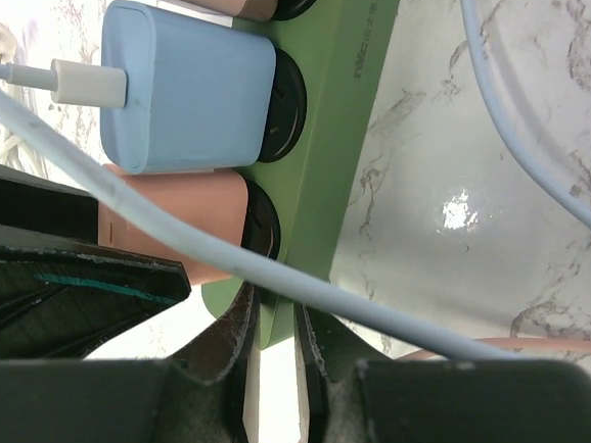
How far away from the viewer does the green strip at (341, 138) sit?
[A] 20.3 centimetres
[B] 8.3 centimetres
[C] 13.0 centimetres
C
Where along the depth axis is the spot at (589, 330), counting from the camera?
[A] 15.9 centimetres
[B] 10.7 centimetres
B
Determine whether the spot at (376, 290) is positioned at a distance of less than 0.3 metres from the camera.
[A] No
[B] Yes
B
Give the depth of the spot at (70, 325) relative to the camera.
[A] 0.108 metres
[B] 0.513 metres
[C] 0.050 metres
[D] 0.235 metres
A
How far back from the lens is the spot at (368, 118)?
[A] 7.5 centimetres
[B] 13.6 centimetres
B
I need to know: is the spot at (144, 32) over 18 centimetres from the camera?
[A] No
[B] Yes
A
